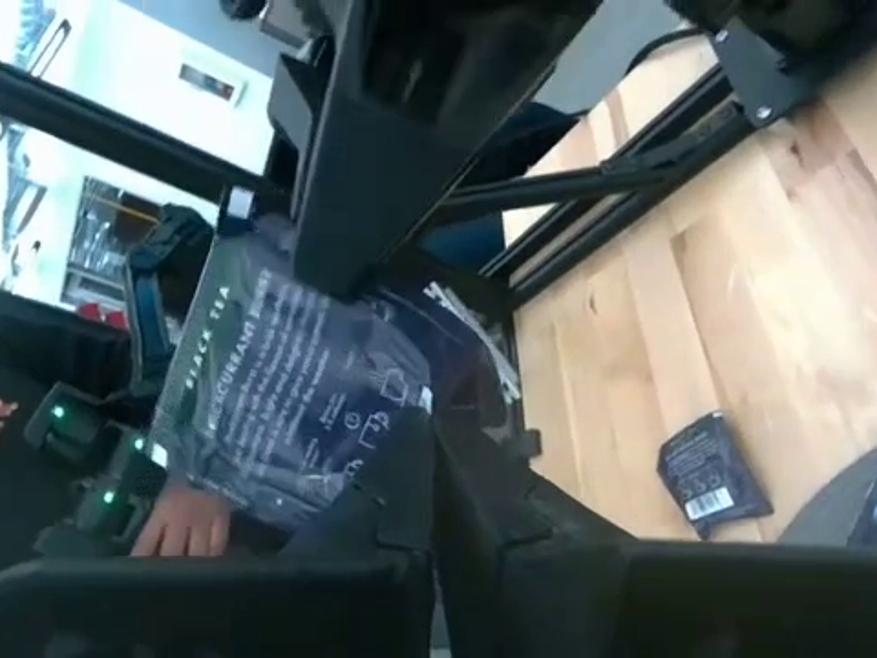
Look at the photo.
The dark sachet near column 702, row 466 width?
Approximately 5.3 cm
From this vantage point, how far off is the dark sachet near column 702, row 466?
Approximately 39.8 cm
